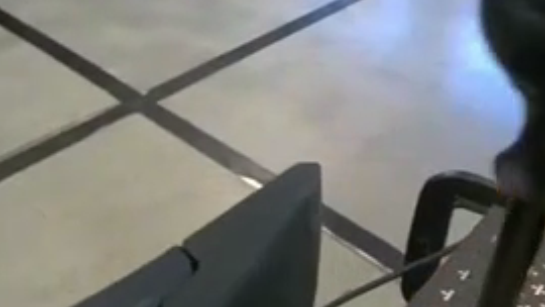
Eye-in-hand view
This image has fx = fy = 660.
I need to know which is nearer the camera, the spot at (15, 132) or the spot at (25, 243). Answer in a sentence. Of the spot at (15, 132) and the spot at (25, 243), the shallower in depth is the spot at (25, 243).
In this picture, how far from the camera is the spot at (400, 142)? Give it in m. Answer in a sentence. The distance from the camera to the spot at (400, 142) is 1.99 metres.
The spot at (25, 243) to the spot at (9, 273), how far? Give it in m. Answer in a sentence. The distance separating the spot at (25, 243) and the spot at (9, 273) is roughly 0.09 metres.
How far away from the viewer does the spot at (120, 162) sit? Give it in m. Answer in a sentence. The camera is separated from the spot at (120, 162) by 1.92 metres.
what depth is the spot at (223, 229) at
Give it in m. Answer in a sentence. From where the picture was taken, the spot at (223, 229) is about 0.08 metres away.
